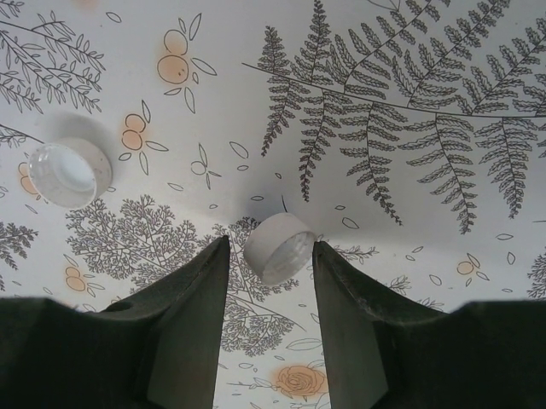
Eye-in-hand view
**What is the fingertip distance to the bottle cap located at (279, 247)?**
Approximately 14 millimetres.

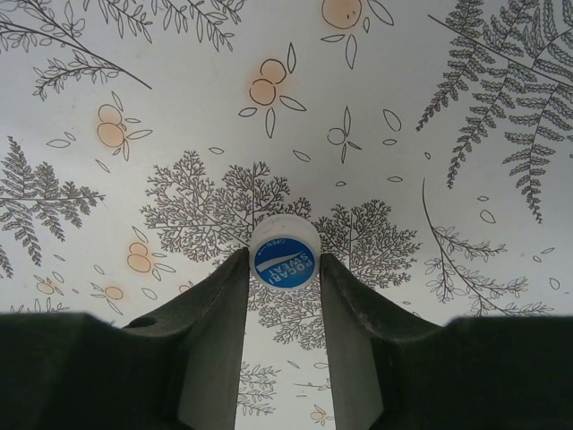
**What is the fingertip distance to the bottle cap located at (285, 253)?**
Approximately 14 millimetres.

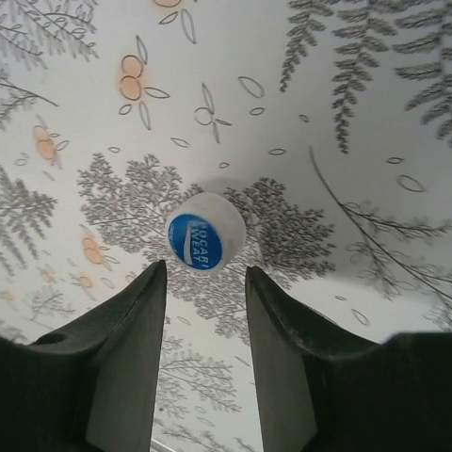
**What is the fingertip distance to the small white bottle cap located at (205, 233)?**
Approximately 22 millimetres.

